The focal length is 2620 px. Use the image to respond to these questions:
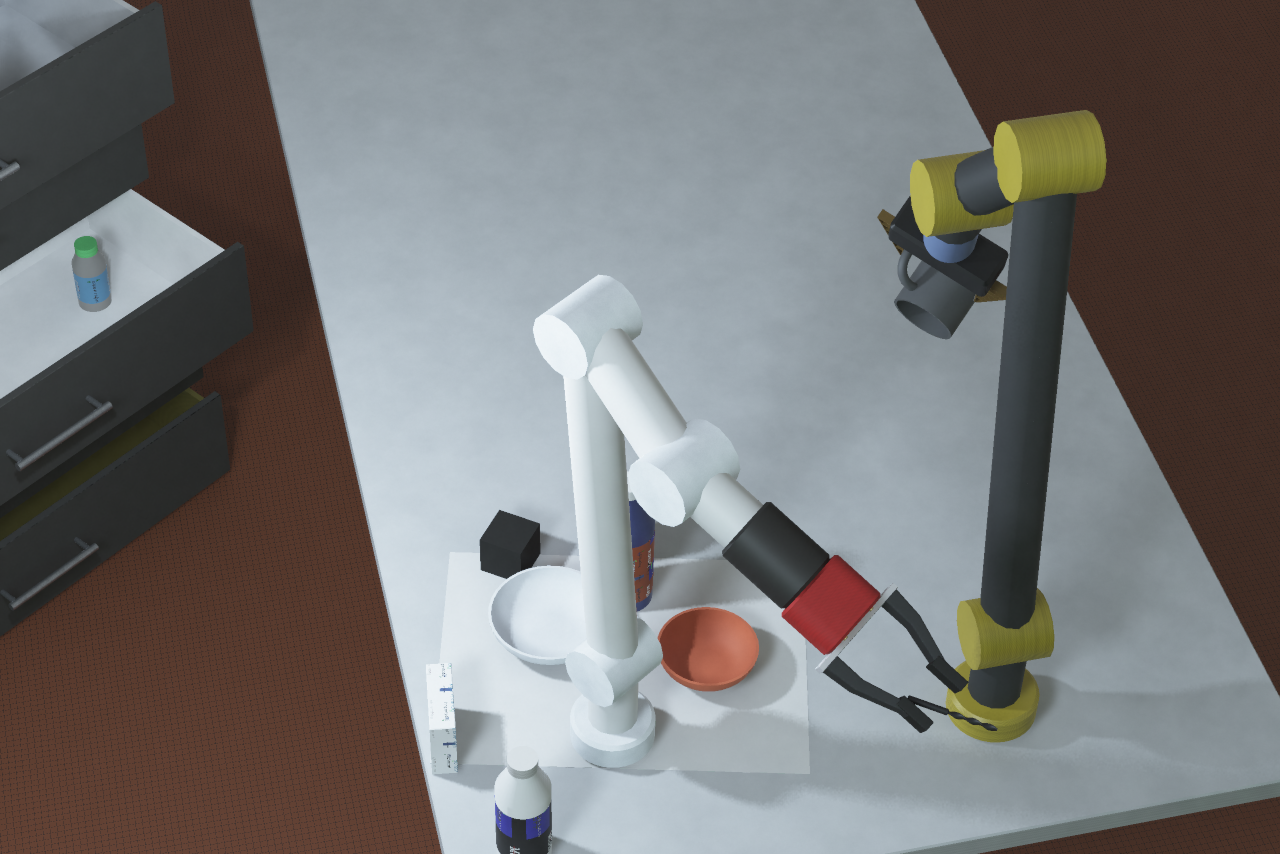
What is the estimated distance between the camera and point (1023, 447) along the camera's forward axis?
2472mm

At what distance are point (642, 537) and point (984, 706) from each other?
0.394 meters

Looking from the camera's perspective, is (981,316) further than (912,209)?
Yes

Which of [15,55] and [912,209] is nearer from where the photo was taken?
[912,209]

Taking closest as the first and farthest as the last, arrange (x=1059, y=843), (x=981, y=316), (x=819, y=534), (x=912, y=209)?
(x=912, y=209) → (x=819, y=534) → (x=981, y=316) → (x=1059, y=843)

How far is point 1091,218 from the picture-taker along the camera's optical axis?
4.251m

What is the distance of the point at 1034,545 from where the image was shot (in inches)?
100.47

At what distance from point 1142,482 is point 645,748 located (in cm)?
69.3

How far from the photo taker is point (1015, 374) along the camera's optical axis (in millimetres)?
2427

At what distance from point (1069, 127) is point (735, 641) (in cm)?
74.5

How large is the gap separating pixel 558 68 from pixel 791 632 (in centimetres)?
101.4

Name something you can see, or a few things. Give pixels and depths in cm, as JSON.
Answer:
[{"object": "box", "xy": [441, 718], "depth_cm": 261.8}]

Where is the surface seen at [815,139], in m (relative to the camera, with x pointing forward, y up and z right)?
(3.395, 0.372, 0.227)

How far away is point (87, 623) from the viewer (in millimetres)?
3602

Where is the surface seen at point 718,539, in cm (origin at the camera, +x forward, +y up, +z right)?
(226.2, -9.7, 6.8)

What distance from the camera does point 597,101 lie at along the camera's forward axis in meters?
3.441

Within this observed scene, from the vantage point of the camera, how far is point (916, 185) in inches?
95.85

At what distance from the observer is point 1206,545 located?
374.9 centimetres
